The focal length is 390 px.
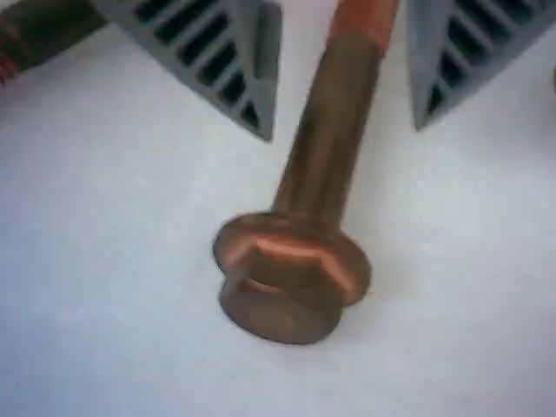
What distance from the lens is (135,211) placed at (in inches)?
5.89

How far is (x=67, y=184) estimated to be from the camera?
0.146 m

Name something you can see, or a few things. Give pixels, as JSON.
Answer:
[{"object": "copper bolt", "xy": [300, 261]}]

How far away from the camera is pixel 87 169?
14.5 cm

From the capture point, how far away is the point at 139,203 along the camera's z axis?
14.9 centimetres

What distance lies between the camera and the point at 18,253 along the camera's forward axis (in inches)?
6.06

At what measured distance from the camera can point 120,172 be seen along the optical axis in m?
0.145
